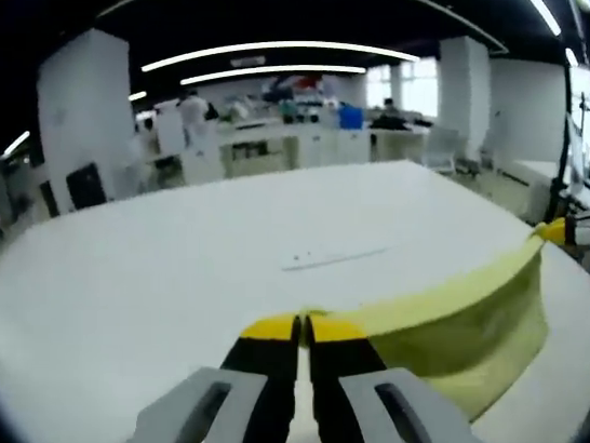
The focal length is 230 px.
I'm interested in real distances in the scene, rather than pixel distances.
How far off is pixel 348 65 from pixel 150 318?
695.2 cm

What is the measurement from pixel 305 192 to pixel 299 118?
5209mm

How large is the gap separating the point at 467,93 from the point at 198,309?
184.37 inches

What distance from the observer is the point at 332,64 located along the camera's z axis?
206.07 inches

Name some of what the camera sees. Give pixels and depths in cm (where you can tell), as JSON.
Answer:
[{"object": "wide white table", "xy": [161, 278], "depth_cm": 39.4}, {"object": "soft yellow cloth garment", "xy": [464, 326]}]

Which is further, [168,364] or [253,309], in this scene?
[253,309]

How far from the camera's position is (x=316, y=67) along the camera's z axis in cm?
517.2

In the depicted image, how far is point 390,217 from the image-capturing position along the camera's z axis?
0.549m

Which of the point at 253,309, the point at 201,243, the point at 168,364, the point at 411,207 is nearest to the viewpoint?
the point at 168,364

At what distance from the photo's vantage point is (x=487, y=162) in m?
2.346

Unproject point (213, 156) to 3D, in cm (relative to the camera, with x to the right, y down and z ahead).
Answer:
(-77.1, -61.3, 201.0)

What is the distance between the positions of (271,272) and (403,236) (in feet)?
0.976

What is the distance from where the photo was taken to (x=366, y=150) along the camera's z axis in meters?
2.327

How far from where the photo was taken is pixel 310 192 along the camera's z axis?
0.723 metres

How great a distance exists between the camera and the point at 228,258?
1.465 ft

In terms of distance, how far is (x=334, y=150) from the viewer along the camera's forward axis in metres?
2.252

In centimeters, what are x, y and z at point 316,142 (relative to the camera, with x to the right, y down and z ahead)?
(20.7, -78.7, 218.1)

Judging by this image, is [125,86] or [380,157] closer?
[125,86]
